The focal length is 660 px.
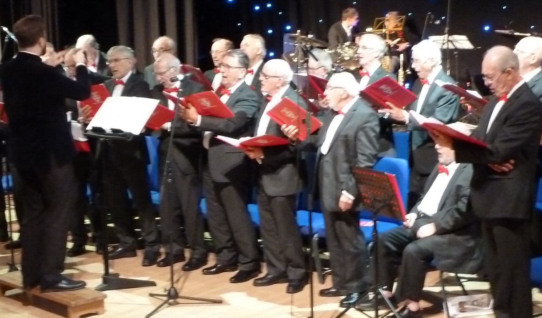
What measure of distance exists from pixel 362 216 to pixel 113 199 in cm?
205

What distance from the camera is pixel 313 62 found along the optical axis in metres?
5.41

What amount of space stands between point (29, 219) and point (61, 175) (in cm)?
35

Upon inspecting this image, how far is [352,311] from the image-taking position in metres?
4.08

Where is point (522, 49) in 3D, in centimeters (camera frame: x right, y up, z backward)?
(172, 75, -455)

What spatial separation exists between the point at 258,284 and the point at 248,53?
6.17 ft

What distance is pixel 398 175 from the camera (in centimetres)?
443

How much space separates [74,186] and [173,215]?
111 centimetres

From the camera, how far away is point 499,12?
791 cm

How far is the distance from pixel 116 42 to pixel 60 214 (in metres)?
5.44

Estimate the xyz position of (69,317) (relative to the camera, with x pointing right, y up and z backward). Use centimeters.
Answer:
(-121, -95, -399)

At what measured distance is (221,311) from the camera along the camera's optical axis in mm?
4168

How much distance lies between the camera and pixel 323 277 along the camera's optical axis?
4.74 metres

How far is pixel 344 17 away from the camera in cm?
793

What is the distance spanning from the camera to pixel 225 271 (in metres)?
5.02

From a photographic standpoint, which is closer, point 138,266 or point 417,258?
point 417,258

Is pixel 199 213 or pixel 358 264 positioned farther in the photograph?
pixel 199 213

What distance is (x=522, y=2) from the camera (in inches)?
304

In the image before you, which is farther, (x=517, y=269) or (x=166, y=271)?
(x=166, y=271)

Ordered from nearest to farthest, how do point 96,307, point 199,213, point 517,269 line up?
point 517,269 < point 96,307 < point 199,213

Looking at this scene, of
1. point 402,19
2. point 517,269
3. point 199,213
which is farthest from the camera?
point 402,19

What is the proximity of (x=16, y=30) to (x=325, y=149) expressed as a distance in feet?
6.46

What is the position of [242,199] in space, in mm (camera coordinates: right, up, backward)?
(-204, -296, -4801)
